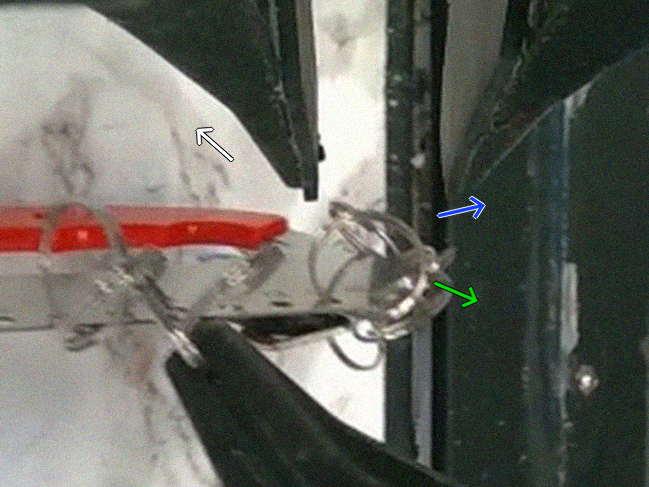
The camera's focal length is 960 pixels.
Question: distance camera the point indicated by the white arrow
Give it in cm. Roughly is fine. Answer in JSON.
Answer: {"value_cm": 28}

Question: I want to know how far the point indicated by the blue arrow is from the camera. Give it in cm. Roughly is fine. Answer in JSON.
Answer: {"value_cm": 35}

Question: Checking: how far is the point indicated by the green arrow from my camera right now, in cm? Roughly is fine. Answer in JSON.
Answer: {"value_cm": 35}

